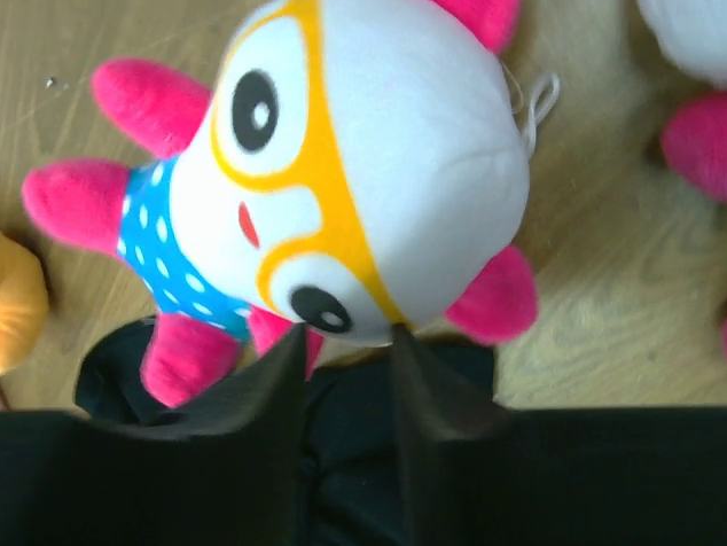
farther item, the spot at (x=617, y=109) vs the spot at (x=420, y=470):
spot at (x=617, y=109)
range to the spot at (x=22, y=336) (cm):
29.4
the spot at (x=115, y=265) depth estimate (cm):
28.6
